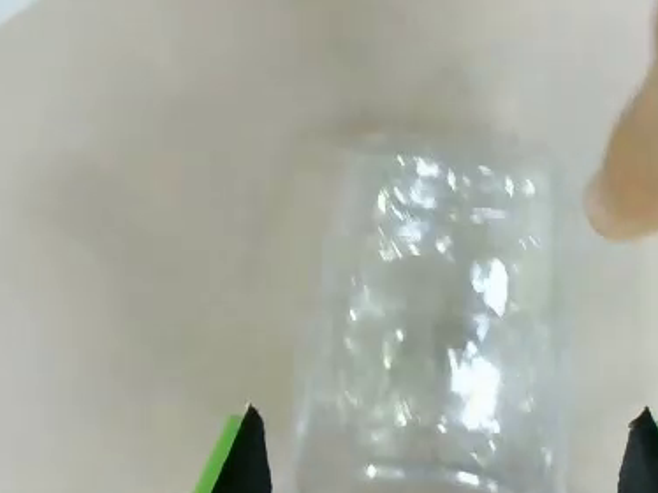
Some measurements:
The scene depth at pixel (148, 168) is 178 mm.
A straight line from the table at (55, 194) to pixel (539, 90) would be 144 mm long.
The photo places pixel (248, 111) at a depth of 172 mm.
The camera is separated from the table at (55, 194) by 182 mm.
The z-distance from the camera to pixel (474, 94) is 168 mm.
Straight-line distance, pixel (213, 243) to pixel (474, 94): 85 mm.
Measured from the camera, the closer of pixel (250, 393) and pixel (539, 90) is pixel (539, 90).
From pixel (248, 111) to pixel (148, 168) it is 33 mm.
